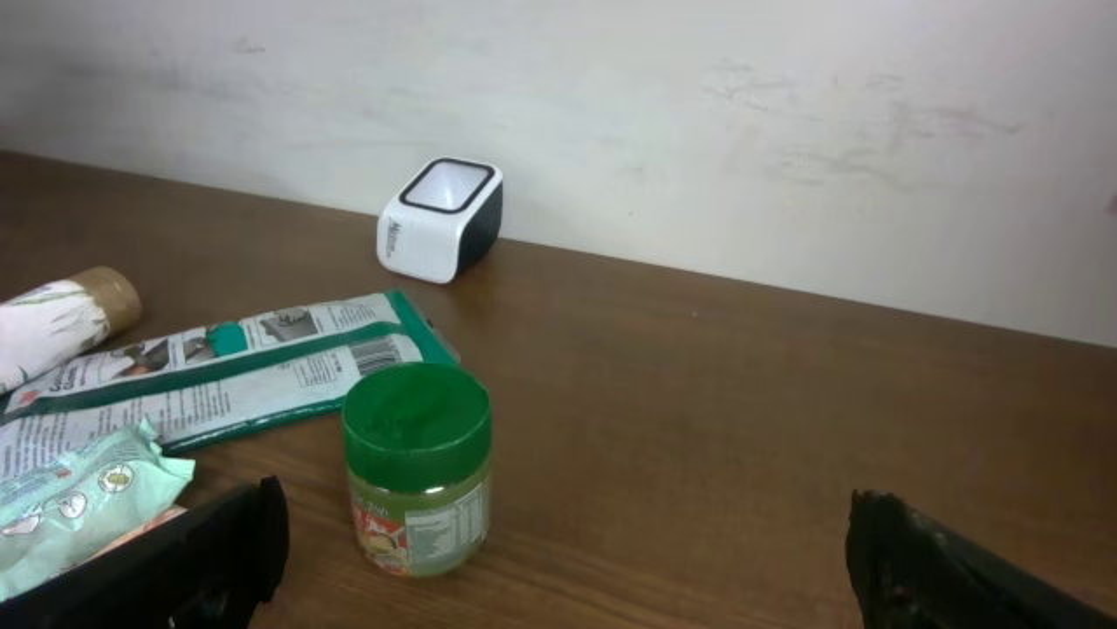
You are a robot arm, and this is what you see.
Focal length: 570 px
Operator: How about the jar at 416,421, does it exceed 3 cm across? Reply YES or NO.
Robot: YES
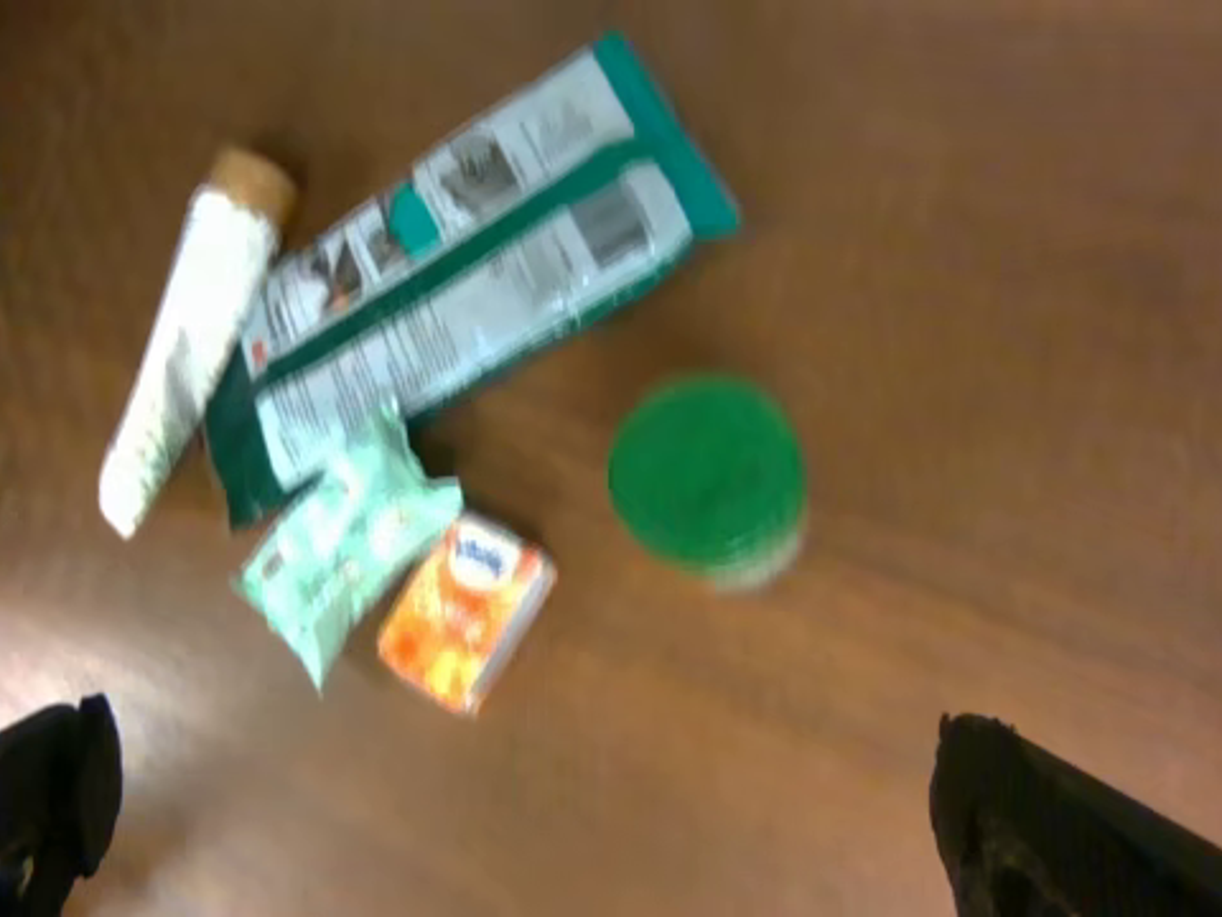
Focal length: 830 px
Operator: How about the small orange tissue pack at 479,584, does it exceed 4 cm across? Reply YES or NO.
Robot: YES
